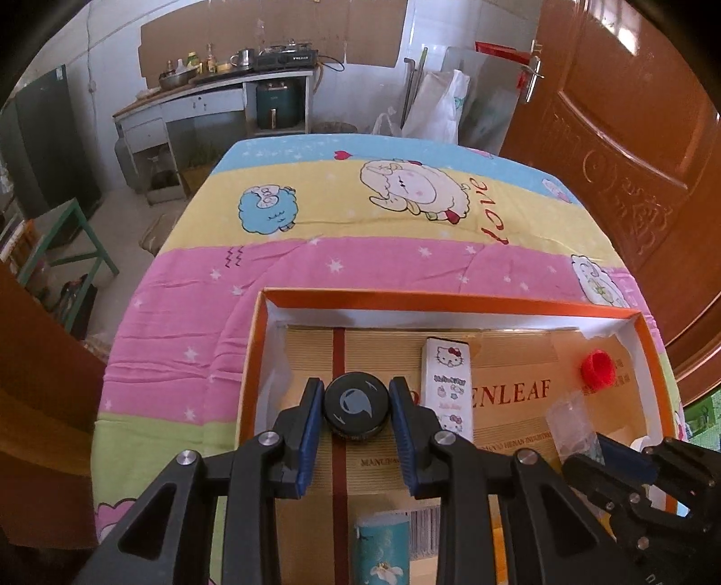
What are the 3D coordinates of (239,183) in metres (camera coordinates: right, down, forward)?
(-0.118, -0.131, 0.236)

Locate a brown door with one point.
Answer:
(631, 135)

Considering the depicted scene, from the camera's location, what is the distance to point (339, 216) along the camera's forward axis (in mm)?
212

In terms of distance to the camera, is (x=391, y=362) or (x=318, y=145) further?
(x=318, y=145)

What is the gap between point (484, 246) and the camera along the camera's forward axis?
0.683ft

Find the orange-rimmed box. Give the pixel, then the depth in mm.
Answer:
(451,300), 134 mm

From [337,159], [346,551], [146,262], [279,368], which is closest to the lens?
[346,551]

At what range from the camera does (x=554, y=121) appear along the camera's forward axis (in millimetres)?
497

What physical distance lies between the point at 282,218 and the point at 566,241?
299 millimetres

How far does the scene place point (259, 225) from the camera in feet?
0.656

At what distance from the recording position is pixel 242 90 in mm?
946

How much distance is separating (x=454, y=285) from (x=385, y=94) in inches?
73.72

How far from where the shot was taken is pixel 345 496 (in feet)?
0.336

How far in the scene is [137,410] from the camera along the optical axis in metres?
0.111

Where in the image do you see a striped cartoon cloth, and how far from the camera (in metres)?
(361, 216), 0.214 metres

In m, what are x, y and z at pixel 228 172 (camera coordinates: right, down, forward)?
(-0.144, -0.158, 0.253)

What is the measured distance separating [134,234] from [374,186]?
69.09 inches

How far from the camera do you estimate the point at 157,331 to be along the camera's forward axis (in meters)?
0.140

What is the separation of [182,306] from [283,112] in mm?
1526

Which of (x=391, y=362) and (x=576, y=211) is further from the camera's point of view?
(x=576, y=211)

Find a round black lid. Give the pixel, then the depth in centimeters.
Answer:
(357, 408), 11.0 centimeters
